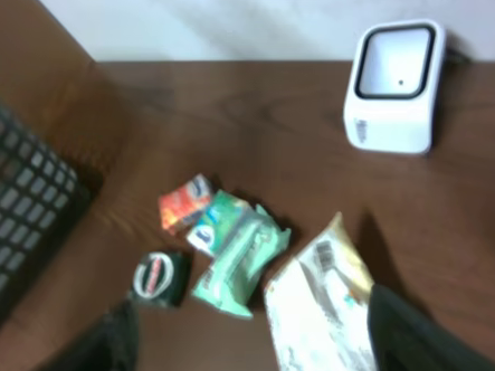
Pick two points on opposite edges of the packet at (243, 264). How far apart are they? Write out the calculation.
True span ≈ 10.9 cm
Edges: (219, 309), (269, 217)
Span in pixels = √((269 − 219)² + (309 − 217)²) = 105 px
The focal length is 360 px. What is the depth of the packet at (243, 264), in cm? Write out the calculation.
Distance = focal length × true span ÷ span in pixels = 360 × 10.9 ÷ 105 = 37.4 cm
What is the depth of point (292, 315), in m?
0.283
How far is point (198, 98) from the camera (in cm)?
63.4
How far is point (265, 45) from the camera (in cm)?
57.9
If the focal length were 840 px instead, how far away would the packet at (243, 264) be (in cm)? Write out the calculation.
Distance = focal length × true span ÷ span in pixels = 840 × 10.9 ÷ 105 = 87.2 cm
